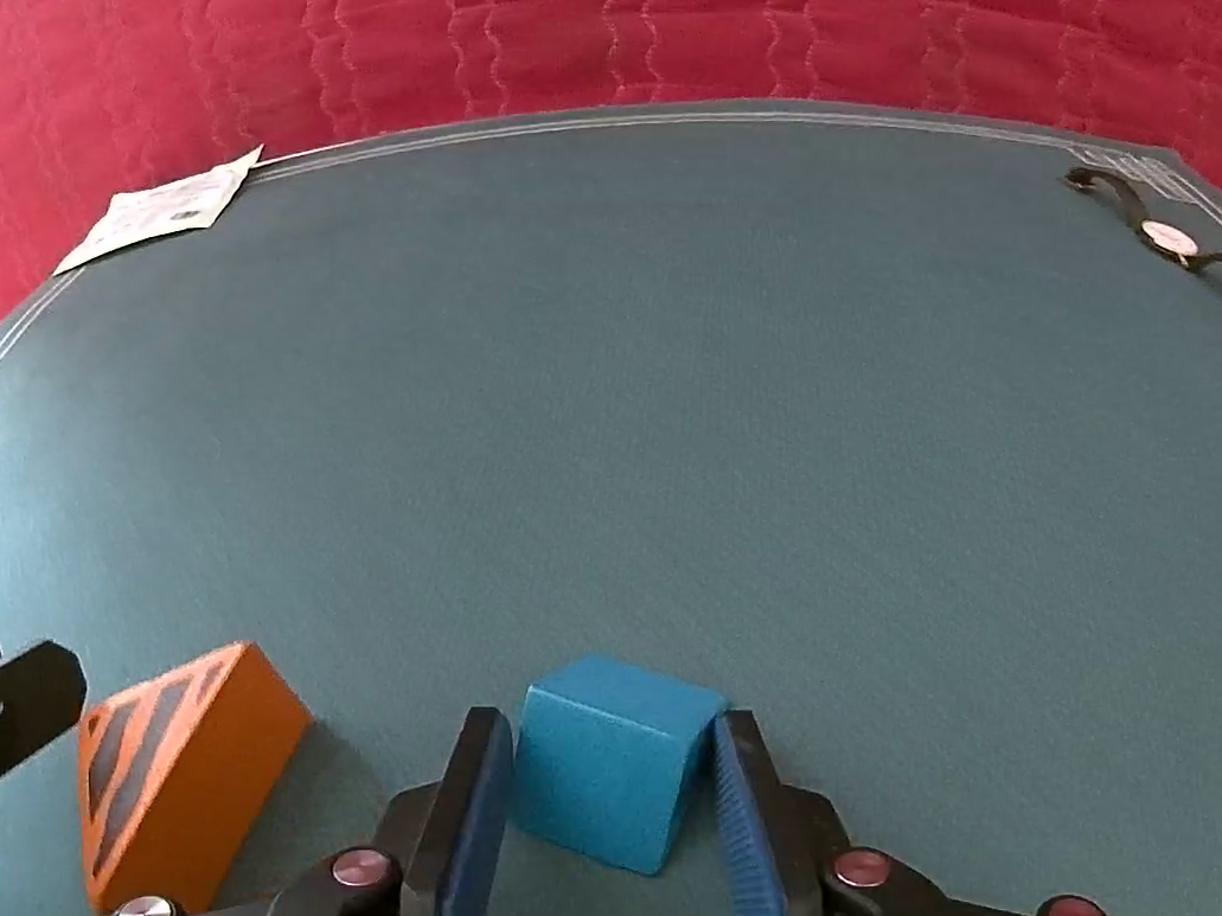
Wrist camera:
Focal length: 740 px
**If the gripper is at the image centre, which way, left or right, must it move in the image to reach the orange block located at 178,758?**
Left

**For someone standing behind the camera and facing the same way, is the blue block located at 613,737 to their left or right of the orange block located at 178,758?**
Right

